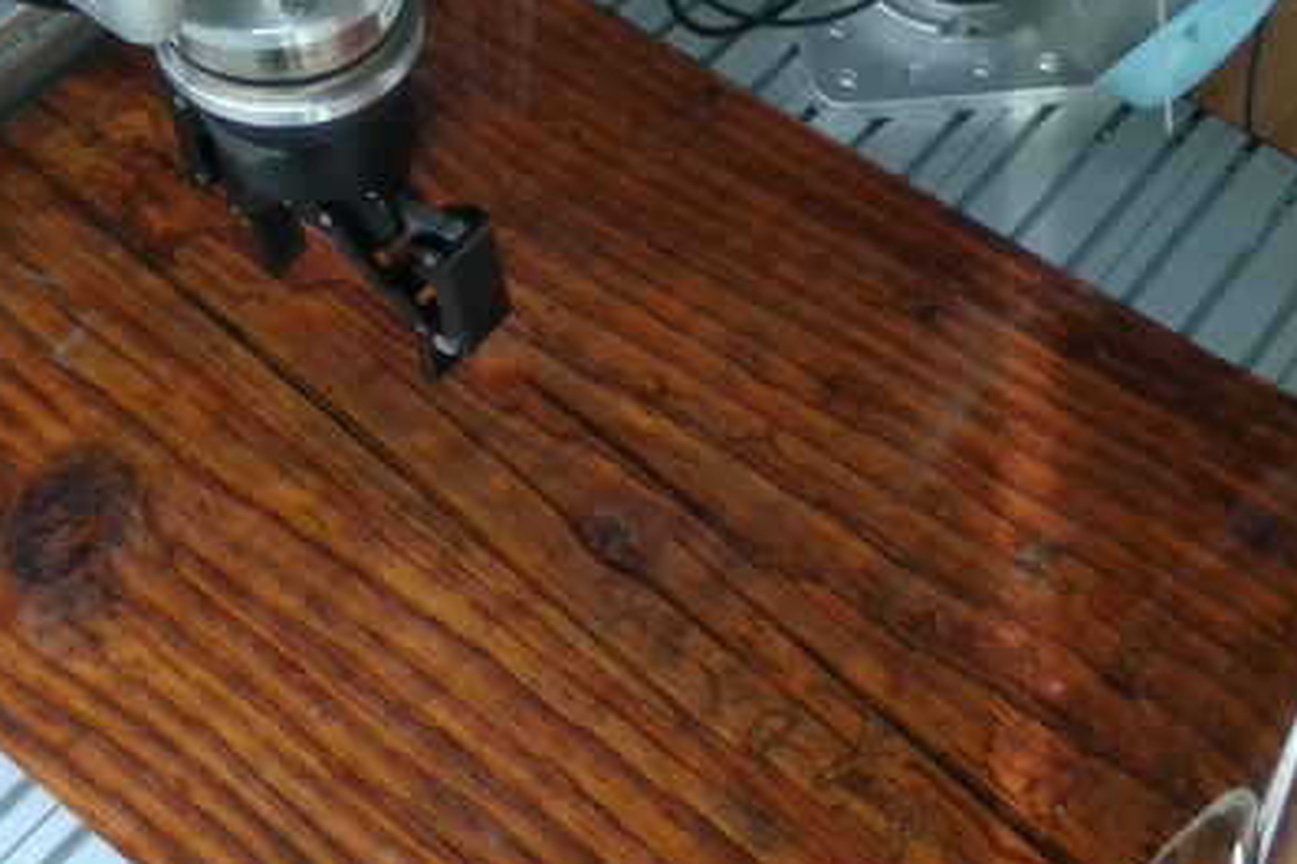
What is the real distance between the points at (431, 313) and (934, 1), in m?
0.547
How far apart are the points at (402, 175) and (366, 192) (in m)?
0.014
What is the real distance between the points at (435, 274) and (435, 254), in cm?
1.1
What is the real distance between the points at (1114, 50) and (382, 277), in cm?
51.4
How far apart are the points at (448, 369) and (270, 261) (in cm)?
9.7
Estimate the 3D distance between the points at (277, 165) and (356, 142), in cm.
2.8
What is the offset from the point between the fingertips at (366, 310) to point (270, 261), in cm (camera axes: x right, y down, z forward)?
-4.1, -2.1, 0.0
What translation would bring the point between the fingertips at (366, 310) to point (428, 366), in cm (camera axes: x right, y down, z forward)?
3.1, 2.5, -3.0
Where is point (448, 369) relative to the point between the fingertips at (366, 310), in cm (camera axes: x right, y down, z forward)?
3.9, 2.7, -2.9
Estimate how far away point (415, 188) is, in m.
0.552
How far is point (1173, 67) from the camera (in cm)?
86.5
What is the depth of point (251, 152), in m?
0.512
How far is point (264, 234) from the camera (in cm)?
63.3
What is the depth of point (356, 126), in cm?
50.8
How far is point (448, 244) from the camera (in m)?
0.538
